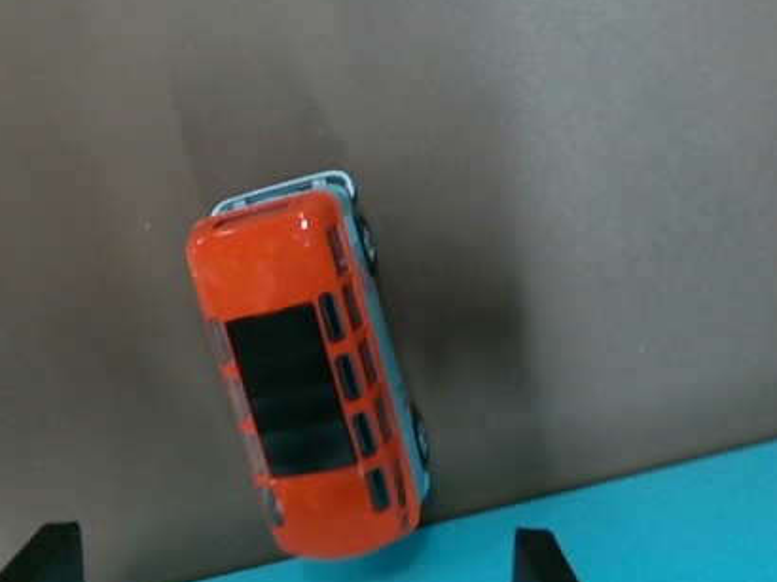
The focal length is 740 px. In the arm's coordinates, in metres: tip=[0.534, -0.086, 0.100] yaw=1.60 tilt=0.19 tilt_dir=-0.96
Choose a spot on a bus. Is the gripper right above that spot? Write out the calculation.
Bus: pixel (307, 378)
Spot straight below the gripper: (340, 450)
Error right in the picture ≈ -0.009 m
Error up in the picture ≈ 0.021 m
Picture right, in the arm's axes = (cos(yaw), sin(yaw)) = (cos(1.60), sin(1.60)) = (-0.029, 1.000)
Picture up, in the arm's axes = (-sin(yaw), cos(yaw)) = (-1.000, -0.029)
Move = error right · picture right + error up · picture up = -0.009 · (-0.029, 1.000) + 0.021 · (-1.000, -0.029) = (-0.021, -0.010) m
Target = tip + move = (0.534, -0.086) + (-0.021, -0.010) = (0.513, -0.096) m
Length of the move = √((-0.021)² + (-0.010)²) = 0.023 m
Lined up (within 0.02 m)? 0.023 ≥ 0.02, so no
